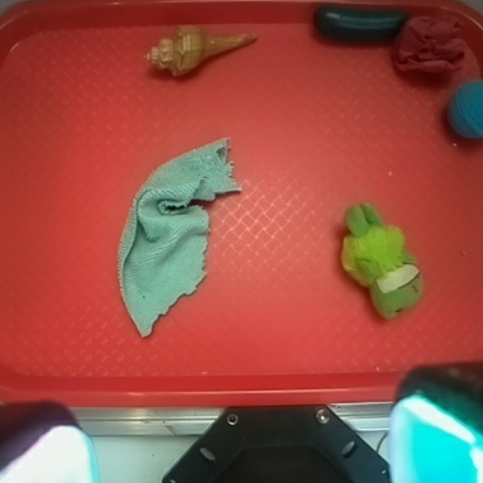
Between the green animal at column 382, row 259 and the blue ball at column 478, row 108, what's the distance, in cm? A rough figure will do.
They're about 14 cm apart.
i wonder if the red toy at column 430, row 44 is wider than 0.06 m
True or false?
False.
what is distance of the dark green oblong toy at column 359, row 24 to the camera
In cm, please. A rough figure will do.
About 29 cm.
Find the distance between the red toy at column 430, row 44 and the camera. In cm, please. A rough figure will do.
It's about 28 cm away.
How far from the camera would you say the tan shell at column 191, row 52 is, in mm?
Roughly 285 mm from the viewpoint.
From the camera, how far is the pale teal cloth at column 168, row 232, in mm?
About 274 mm from the camera.
